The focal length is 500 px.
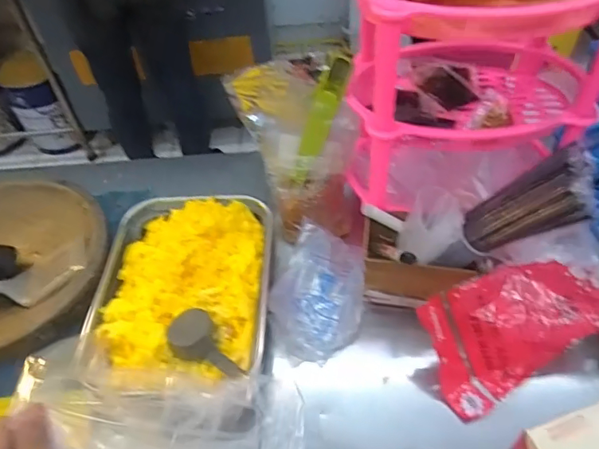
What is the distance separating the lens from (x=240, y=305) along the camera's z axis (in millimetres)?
598

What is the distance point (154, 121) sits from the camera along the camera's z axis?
182.9 cm

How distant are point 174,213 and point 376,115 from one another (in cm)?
32.3

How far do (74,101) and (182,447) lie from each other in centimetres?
192.5

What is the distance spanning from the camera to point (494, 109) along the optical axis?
1.893ft

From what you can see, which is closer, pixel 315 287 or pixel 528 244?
pixel 528 244

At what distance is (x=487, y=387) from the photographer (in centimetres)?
56.9

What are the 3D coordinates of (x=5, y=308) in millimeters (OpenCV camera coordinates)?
(-372, 106, 635)

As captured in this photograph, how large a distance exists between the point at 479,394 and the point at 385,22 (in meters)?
0.408

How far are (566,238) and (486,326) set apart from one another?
0.164 m

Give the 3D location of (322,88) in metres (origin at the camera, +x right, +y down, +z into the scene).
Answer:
(0.030, -0.171, 0.630)

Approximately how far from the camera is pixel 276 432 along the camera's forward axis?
0.450 m

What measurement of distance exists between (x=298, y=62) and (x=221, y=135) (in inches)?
53.43

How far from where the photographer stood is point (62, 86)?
77.62 inches

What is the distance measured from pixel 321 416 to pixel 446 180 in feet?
1.211

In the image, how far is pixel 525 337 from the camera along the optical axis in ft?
1.840

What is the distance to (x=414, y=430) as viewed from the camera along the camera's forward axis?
0.551 m

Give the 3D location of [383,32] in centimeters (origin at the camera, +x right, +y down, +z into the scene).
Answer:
(8.1, -18.4, 48.1)

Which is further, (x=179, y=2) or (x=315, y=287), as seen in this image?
(x=179, y=2)

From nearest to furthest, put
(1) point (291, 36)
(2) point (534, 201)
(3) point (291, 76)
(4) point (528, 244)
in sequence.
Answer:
1. (2) point (534, 201)
2. (4) point (528, 244)
3. (3) point (291, 76)
4. (1) point (291, 36)

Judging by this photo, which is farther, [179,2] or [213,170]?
[179,2]

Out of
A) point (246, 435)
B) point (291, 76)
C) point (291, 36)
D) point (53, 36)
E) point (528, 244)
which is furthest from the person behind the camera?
point (291, 36)

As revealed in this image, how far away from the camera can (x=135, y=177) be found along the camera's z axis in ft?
2.780
